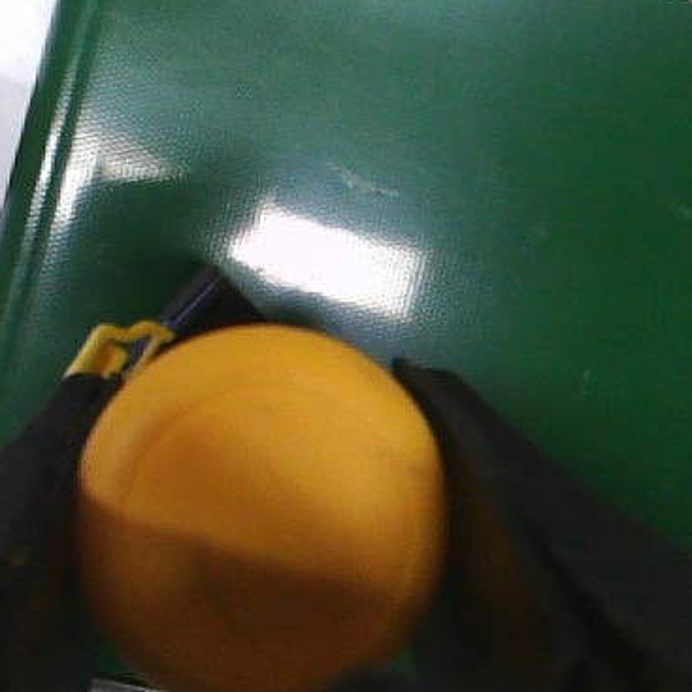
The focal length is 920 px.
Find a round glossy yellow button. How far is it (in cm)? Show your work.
Location: (264, 508)
Edges: (80, 518), (445, 518)
Span in the image = 445 - 80 = 365 px
Actual span ≈ 3.9 cm
Distance from the camera = focal length × actual span / span in the image = 920 × 3.9 / 365 = 9.8 cm
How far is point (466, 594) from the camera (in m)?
0.095
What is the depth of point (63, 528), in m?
0.091
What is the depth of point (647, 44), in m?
0.176
